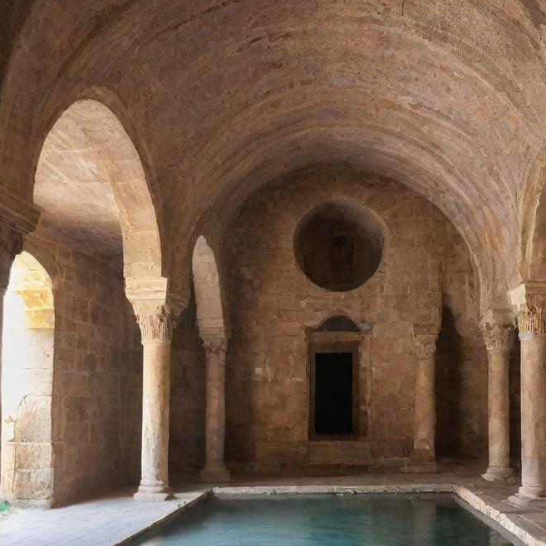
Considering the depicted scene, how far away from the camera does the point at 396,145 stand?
453 inches

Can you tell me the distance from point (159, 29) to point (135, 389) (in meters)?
7.68

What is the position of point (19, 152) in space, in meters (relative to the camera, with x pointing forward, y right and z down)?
(5.84, -1.98, -0.94)

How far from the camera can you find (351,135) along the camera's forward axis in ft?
38.4

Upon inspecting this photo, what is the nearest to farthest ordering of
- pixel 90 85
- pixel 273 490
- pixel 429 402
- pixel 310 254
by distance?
pixel 90 85 → pixel 273 490 → pixel 429 402 → pixel 310 254

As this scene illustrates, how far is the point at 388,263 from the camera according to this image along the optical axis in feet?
43.9

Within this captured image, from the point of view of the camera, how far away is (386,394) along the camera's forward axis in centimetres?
1318

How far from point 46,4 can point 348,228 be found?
985cm

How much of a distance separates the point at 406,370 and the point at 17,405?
6723 millimetres

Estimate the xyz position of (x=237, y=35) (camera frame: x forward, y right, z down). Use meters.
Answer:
(7.86, -0.37, -2.53)

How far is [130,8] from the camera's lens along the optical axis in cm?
640

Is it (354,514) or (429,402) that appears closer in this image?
(354,514)

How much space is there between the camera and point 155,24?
22.8 ft

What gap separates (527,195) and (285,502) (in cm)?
530

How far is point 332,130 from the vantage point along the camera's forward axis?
37.8 ft

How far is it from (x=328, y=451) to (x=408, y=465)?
1.49 m

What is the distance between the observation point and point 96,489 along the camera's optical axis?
11.1m

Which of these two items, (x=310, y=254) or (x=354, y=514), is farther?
(x=310, y=254)

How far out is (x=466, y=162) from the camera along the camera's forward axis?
34.2 ft

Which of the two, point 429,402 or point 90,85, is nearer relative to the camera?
point 90,85

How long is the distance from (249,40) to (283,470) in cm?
786

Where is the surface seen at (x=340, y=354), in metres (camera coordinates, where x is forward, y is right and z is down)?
(16.59, 1.56, 1.88)

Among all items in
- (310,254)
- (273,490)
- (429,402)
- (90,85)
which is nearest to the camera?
(90,85)
